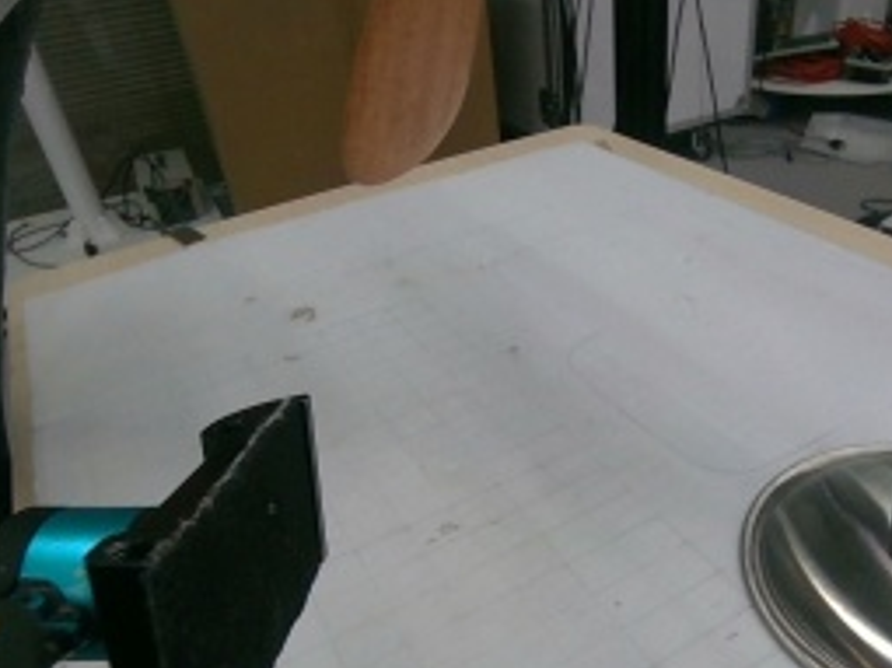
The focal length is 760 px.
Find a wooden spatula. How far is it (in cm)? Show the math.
Location: (439, 50)
Edges: (354, 72), (463, 97)
Apparent size = sqrt((463 - 354)^2 + (97 - 72)^2) = 112 px
Physical size ≈ 3.8 cm
Depth = focal length * physical size / apparent size = 760 * 3.8 / 112 = 25.8 cm
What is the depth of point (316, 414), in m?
0.415
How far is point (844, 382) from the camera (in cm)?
39.5
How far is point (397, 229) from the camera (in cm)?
61.8
